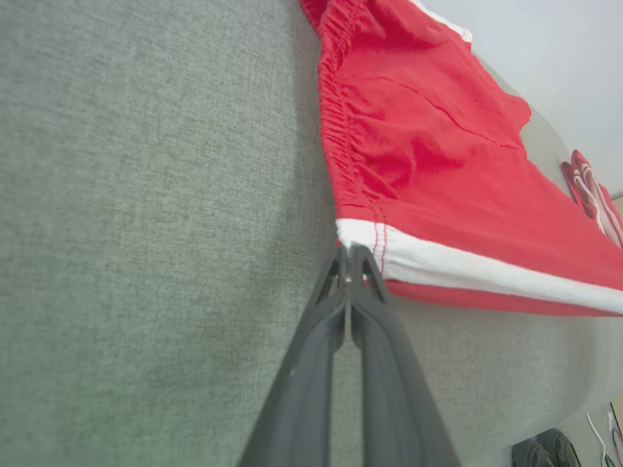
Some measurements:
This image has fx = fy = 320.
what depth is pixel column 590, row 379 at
306 millimeters or so.
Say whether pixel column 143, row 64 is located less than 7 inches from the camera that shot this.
yes
